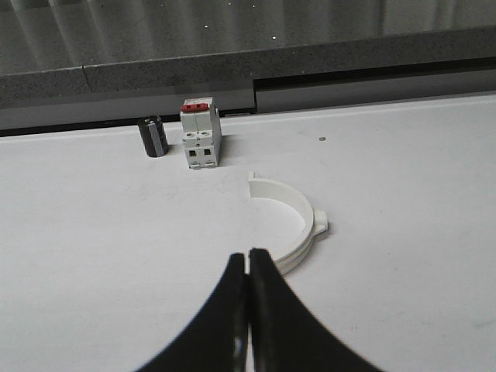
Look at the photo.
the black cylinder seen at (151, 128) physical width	0.03 meters.
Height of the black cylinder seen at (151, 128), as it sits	0.05 meters.
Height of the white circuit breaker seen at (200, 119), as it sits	0.07 meters.
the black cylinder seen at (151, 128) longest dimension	0.05 meters.
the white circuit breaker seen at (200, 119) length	0.08 meters.
